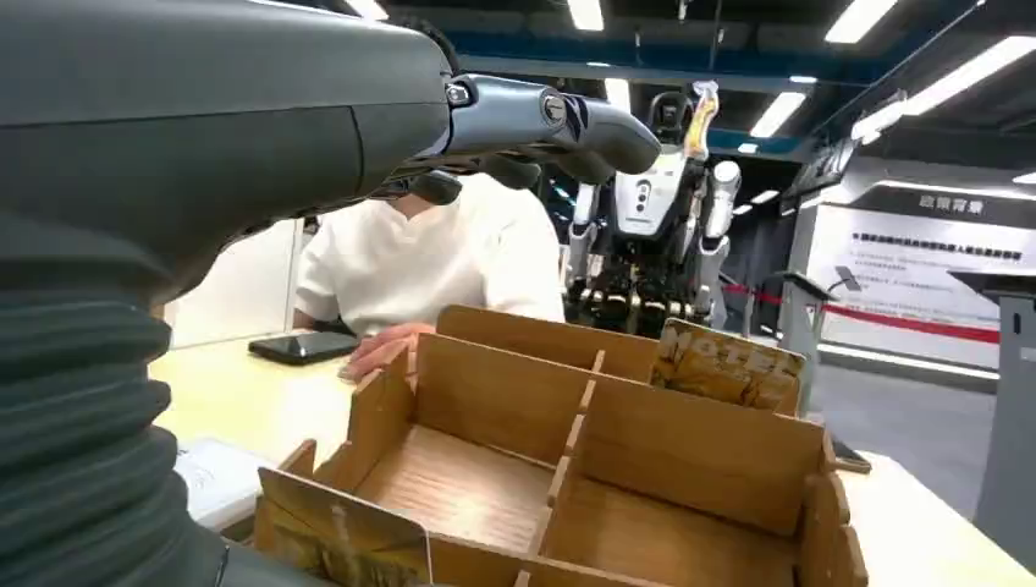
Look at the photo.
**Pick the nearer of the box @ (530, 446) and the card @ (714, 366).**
card

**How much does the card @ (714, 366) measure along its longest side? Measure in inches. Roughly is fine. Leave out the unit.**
2

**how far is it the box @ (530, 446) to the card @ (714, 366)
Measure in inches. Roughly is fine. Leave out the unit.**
4

